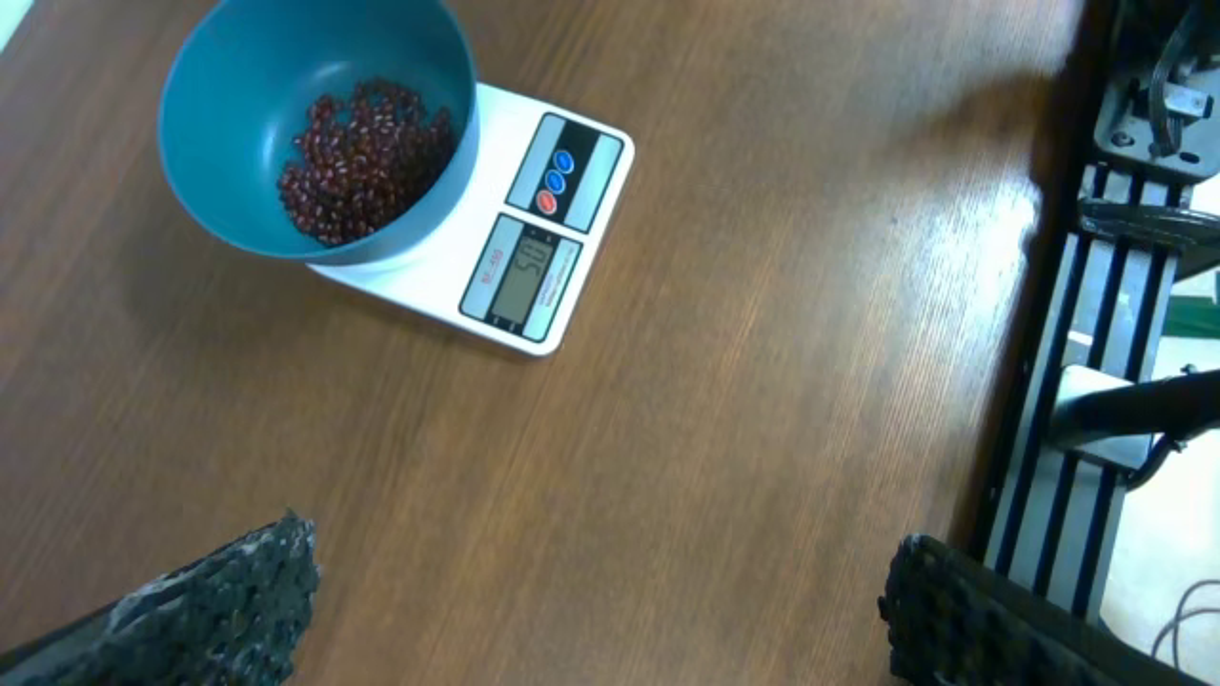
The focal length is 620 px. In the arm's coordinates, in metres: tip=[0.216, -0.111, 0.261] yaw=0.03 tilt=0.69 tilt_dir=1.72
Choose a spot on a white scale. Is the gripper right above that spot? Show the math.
White scale: at (492, 275)
Spot straight below the gripper: (655, 507)
Error right in the image: about -0.096 m
Error up in the image: about 0.136 m
Image right, in the arm's axes = (cos(yaw), sin(yaw)) = (cos(0.03), sin(0.03)) = (1.000, 0.030)
Image up, in the arm's axes = (-sin(yaw), cos(yaw)) = (-0.030, 1.000)
Move = error right * image right + error up * image up = -0.096 * (1.000, 0.030) + 0.136 * (-0.030, 1.000) = (-0.100, 0.133) m
New position = tip + move = (0.216, -0.111) + (-0.100, 0.133) = (0.116, 0.022) m
Distance to move = sqrt((-0.100)^2 + 0.133^2) = 0.166 m
Lined up (within 0.02 m)? 0.166 >= 0.02, so no
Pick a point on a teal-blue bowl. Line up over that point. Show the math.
Teal-blue bowl: at (273, 54)
Spot straight below the gripper: (655, 507)
Error right in the image: about -0.217 m
Error up in the image: about 0.257 m
Image right, in the arm's axes = (cos(yaw), sin(yaw)) = (cos(0.03), sin(0.03)) = (1.000, 0.030)
Image up, in the arm's axes = (-sin(yaw), cos(yaw)) = (-0.030, 1.000)
Move = error right * image right + error up * image up = -0.217 * (1.000, 0.030) + 0.257 * (-0.030, 1.000) = (-0.225, 0.250) m
New position = tip + move = (0.216, -0.111) + (-0.225, 0.250) = (-0.009, 0.139) m
Distance to move = sqrt((-0.225)^2 + 0.250^2) = 0.336 m
Already lined up (within 0.02 m)? 0.336 >= 0.02, so no
